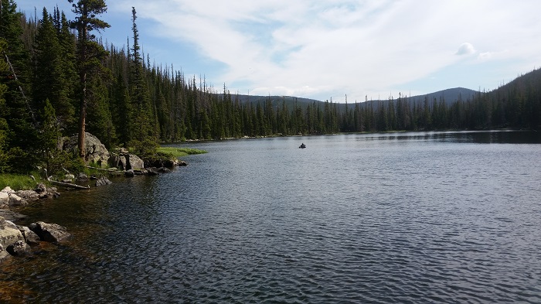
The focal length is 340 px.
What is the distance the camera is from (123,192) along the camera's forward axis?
35.8 metres

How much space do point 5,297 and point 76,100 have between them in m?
49.4

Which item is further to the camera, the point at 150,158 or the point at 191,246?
the point at 150,158

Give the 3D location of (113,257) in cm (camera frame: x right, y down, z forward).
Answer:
(-820, 551, 1788)

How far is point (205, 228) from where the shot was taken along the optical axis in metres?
23.0

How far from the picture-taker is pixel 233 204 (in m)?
30.2

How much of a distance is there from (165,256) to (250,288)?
6.09m

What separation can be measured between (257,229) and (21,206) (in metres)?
20.6

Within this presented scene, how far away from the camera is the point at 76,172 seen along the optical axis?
42125 mm

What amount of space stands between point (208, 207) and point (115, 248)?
10.6 meters

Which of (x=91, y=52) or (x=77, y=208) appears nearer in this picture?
(x=77, y=208)

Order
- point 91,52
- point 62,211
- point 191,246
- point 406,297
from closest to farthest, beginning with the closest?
1. point 406,297
2. point 191,246
3. point 62,211
4. point 91,52

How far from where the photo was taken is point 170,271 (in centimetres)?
1606

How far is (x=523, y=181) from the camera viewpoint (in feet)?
118

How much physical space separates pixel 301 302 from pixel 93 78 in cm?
3754

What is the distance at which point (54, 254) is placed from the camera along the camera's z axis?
1828 centimetres

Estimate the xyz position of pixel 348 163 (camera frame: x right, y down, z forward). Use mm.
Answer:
(13657, 2018, 59406)

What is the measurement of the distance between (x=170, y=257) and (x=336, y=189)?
70.5 feet

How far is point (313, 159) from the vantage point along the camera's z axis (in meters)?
68.7

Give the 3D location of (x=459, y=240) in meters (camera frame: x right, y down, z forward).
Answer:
(10.58, 4.98, 19.11)

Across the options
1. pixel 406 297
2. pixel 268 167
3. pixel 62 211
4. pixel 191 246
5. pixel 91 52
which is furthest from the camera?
pixel 268 167

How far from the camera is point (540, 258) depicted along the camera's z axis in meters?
16.2
